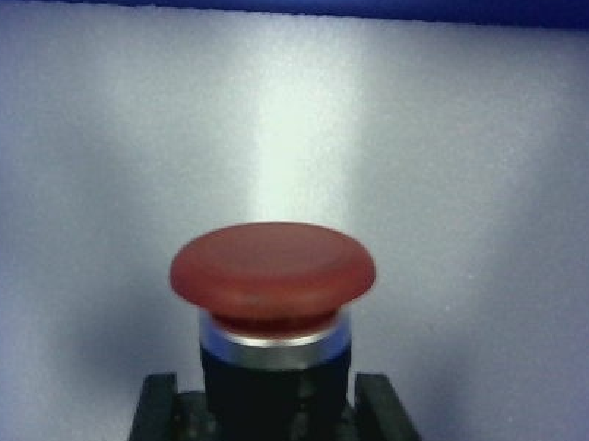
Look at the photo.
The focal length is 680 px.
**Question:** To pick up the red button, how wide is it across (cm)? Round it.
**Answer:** Around 4 centimeters

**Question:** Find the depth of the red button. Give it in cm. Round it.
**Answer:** Around 14 centimeters

